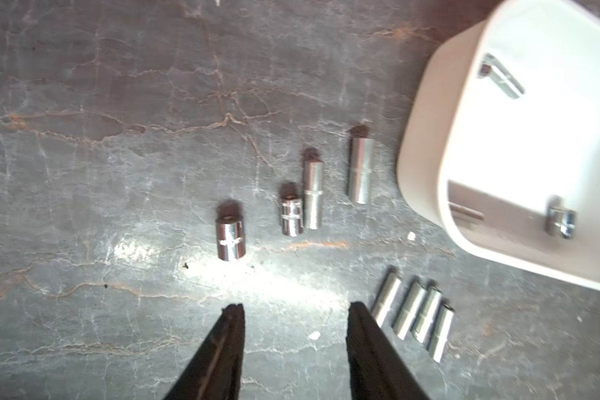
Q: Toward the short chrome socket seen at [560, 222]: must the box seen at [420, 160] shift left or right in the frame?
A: Right.
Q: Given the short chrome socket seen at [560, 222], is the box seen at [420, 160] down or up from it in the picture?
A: Up.
